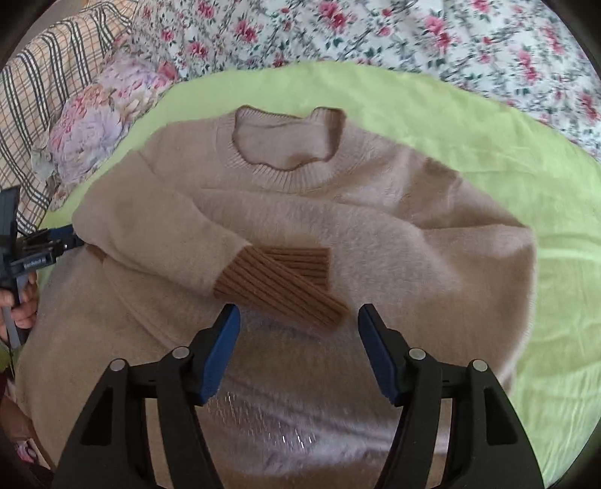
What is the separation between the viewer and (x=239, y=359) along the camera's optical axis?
11.4 cm

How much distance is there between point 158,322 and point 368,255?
147 millimetres

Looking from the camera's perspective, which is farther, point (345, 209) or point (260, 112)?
point (260, 112)

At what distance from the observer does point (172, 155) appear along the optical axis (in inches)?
9.19

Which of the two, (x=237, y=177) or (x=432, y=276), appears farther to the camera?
(x=237, y=177)

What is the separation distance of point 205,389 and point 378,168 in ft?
0.635

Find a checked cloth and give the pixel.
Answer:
[45,94]

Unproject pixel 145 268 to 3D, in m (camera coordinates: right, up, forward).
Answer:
(-0.116, -0.013, 0.147)

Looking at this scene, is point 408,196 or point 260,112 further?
point 260,112

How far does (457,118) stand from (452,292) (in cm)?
19.5

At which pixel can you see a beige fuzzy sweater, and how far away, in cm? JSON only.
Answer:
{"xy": [376, 233], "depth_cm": 15.0}

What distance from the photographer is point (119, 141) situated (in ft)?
1.113

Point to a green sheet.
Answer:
[545,211]

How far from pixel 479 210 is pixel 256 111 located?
0.261 m

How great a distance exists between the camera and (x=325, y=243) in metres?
0.150

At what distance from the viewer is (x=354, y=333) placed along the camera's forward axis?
116 millimetres

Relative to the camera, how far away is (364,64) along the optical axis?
22.9 centimetres

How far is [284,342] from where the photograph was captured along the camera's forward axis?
4.64 inches

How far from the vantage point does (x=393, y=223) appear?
15.0 centimetres

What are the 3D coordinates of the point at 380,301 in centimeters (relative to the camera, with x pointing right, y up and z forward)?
(4.8, -2.9, 12.7)
